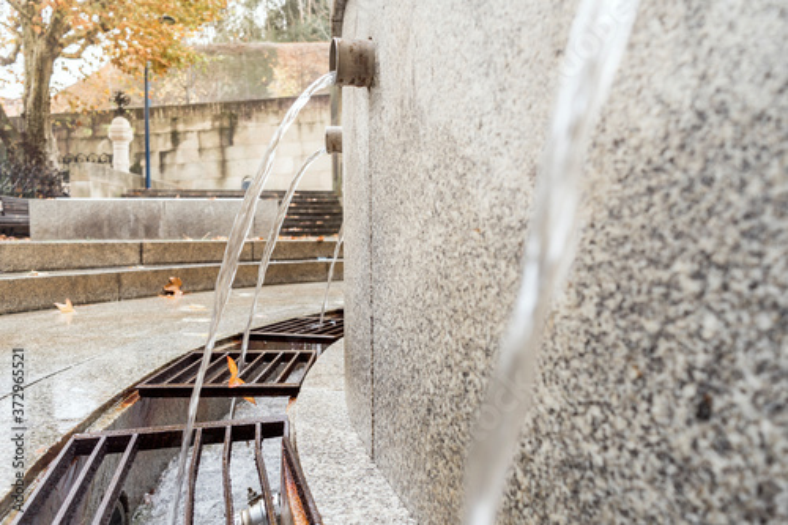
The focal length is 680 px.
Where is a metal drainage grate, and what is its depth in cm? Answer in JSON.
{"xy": [218, 374], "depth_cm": 155.9}
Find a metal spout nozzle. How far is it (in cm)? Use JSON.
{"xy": [352, 62], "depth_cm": 114.9}
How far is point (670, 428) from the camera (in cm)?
82.9
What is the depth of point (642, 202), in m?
0.839
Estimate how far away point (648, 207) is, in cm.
83.6
